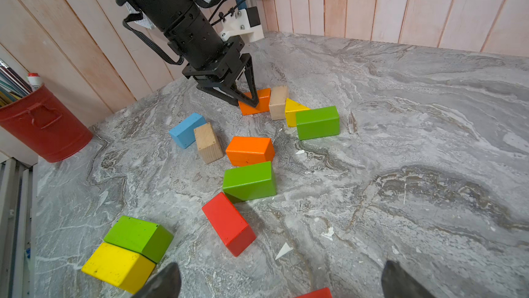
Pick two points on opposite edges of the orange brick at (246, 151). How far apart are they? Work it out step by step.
Actual size ≈ 6.7 cm
Opposite edges: (225, 151), (274, 151)
Size in the image = 274 - 225 = 49 px
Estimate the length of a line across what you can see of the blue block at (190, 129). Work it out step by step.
Actual size ≈ 6.0 cm
Opposite edges: (175, 141), (205, 119)
Size in the image = √((205 - 175)² + (141 - 119)²) = 37 px
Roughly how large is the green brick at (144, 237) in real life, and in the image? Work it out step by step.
Actual size ≈ 6.5 cm
Opposite edges: (114, 225), (167, 247)
Size in the image = √((167 - 114)² + (247 - 225)²) = 57 px
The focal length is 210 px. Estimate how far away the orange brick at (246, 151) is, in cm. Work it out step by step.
Depth = focal length × actual size / size in the image = 210 × 6.7 / 49 = 28.7 cm
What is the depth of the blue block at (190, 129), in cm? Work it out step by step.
Depth = focal length × actual size / size in the image = 210 × 6.0 / 37 = 34.1 cm
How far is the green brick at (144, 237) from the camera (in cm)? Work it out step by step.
Depth = focal length × actual size / size in the image = 210 × 6.5 / 57 = 23.9 cm
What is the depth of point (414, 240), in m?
0.191
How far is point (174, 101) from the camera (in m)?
0.492
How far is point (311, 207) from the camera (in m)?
0.235
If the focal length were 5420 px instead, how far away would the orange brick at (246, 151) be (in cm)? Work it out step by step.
Depth = focal length × actual size / size in the image = 5420 × 6.7 / 49 = 741.1 cm
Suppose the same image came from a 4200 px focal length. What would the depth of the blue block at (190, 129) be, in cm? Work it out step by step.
Depth = focal length × actual size / size in the image = 4200 × 6.0 / 37 = 681.1 cm
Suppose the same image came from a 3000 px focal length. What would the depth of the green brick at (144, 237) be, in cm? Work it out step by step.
Depth = focal length × actual size / size in the image = 3000 × 6.5 / 57 = 342.1 cm
